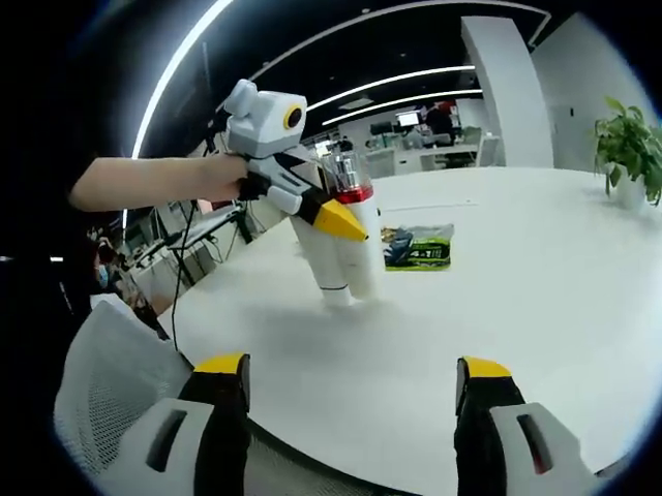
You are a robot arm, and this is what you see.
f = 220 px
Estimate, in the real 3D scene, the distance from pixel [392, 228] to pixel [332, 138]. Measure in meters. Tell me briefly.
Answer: Roughly 6.001 m.
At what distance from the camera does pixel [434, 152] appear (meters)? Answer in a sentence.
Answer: Pixel [434, 152] sits about 2.181 m away.
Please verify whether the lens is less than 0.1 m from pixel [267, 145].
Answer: no
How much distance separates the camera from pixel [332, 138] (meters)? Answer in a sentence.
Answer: Pixel [332, 138] sits about 5.490 m away.
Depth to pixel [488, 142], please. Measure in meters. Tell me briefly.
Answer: Estimated at 1.352 m.
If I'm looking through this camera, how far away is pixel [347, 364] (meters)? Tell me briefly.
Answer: Looks like 0.206 m.
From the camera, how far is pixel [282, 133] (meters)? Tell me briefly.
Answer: Around 0.184 m.
